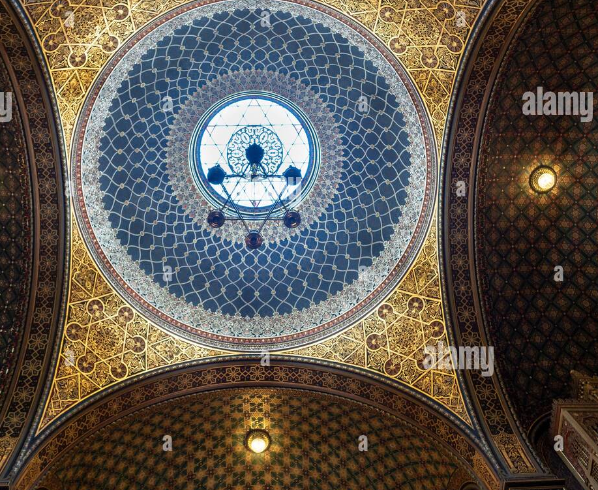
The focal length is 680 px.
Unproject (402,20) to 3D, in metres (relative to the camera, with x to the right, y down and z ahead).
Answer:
(2.06, -4.49, 13.59)

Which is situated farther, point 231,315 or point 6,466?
point 231,315

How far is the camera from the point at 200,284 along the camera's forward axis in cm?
1597

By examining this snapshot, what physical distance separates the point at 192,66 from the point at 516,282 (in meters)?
8.61

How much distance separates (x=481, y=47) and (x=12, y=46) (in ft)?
30.3

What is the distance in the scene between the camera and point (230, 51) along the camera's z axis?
15.1 meters

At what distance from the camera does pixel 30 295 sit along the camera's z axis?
14.5 m

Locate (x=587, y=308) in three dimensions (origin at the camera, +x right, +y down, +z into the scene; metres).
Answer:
(6.29, 1.37, 15.24)

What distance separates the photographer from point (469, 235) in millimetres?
15004

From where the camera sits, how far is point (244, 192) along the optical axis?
1642 cm

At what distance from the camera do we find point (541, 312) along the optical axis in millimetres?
15221

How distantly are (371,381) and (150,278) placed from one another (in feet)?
18.0

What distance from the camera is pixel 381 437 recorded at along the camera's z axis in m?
15.9

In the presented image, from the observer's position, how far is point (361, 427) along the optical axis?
16.0 metres

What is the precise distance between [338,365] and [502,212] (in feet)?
16.0

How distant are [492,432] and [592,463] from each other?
7.52 ft

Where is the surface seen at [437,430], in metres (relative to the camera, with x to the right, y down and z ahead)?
(2.92, 3.90, 14.70)

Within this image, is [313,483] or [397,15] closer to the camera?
[397,15]

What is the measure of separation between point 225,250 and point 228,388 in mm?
3204

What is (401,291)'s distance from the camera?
602 inches
